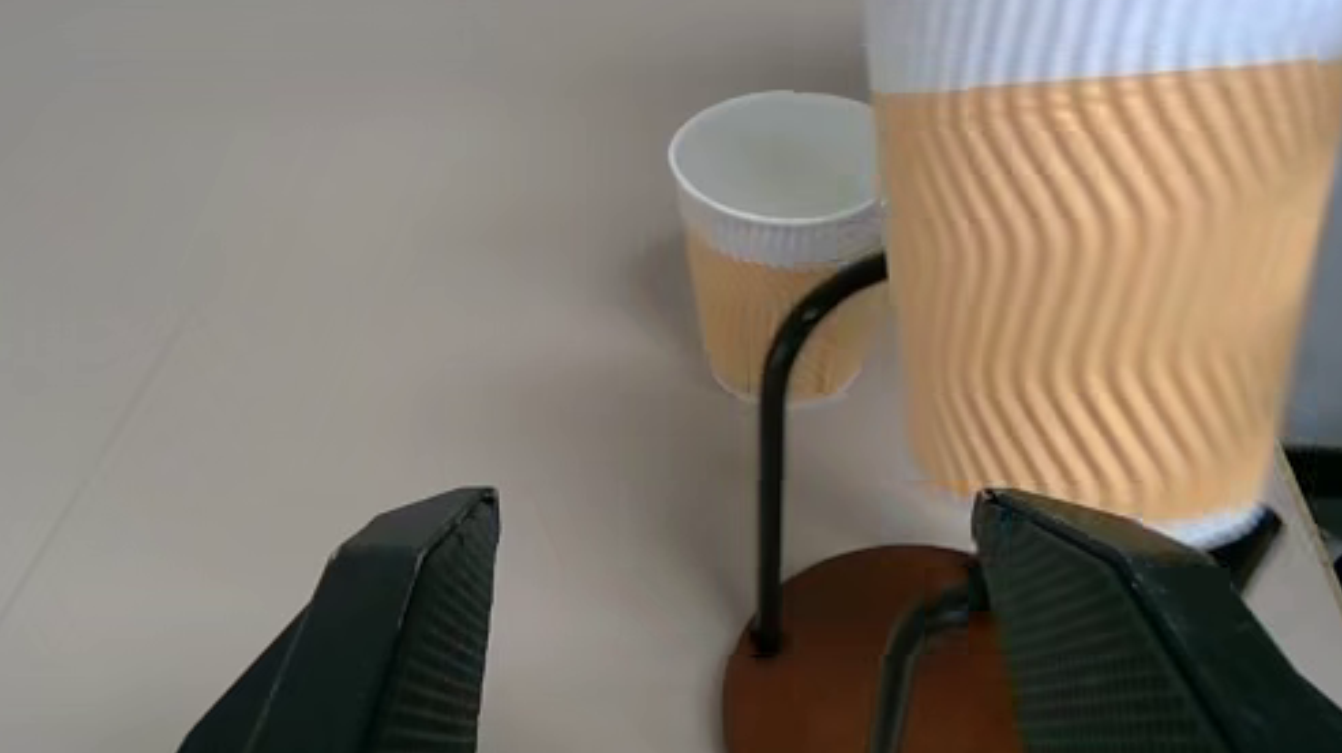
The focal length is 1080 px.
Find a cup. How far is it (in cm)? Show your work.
Position in the image: (1114, 80)
Endpoints: (878, 131), (1322, 222)
Apparent size = √((1322 - 878)² + (222 - 131)²) = 453 px
True size ≈ 6.9 cm
Distance = focal length · true size / apparent size = 1080 · 6.9 / 453 = 16.5 cm
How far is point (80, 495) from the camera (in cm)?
37.1
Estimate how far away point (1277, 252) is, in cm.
16.1
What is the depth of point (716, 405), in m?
0.372
